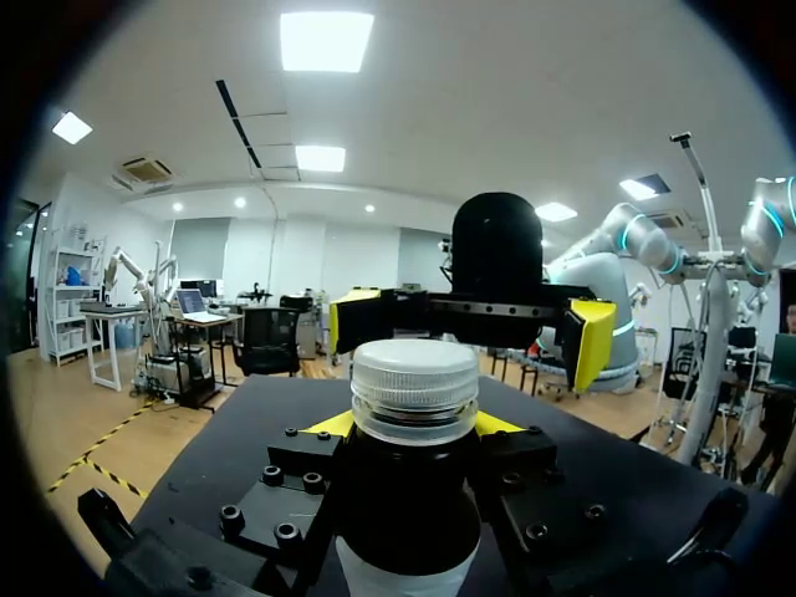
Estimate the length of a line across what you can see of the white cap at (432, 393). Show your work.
Real size ≈ 3.9 cm
Edge pixels: (352, 393), (478, 393)
Apparent size = 478 - 352 = 126 px
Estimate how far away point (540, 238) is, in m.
0.183
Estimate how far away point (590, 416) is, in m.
2.043
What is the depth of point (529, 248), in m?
0.180
